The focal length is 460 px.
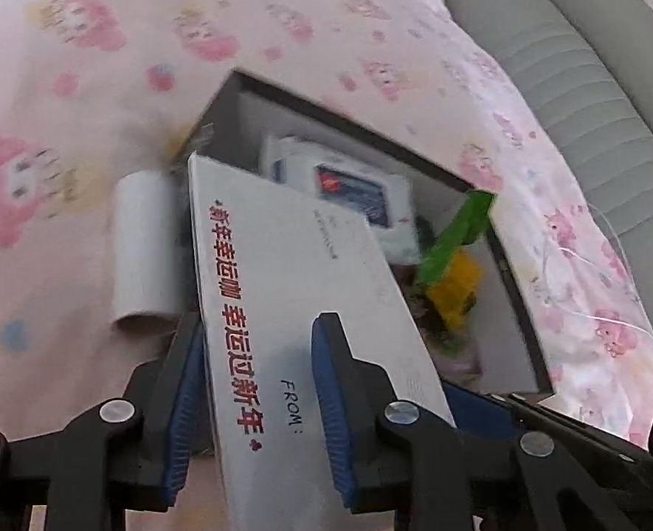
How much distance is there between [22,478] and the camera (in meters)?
0.058

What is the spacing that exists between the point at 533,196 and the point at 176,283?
0.633m

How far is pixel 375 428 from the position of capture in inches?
3.23

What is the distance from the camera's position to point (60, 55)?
0.937ft

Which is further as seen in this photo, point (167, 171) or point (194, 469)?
point (167, 171)

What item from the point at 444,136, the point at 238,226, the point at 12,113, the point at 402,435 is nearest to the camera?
the point at 402,435

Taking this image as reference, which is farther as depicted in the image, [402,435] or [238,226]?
[238,226]

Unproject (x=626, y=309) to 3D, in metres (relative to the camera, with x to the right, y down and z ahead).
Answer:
(0.489, 0.084, 0.618)

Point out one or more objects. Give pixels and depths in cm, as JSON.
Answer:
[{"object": "dark open box", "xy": [231, 100], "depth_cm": 28.4}, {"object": "white envelope", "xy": [297, 314], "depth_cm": 14.0}, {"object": "grey padded headboard", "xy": [592, 85], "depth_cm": 79.4}, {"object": "white paper tube", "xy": [146, 247], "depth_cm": 25.1}]

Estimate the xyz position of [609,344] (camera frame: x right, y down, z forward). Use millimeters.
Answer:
(448, 135, 608)

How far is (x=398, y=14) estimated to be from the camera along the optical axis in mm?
744

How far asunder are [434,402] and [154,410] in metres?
0.095

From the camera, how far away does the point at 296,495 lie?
0.100 metres

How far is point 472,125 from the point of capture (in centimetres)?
67.2

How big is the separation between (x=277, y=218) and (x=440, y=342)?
0.910ft

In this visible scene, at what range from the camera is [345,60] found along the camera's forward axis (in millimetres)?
608

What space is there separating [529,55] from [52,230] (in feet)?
3.316

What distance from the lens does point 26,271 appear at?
21.1cm
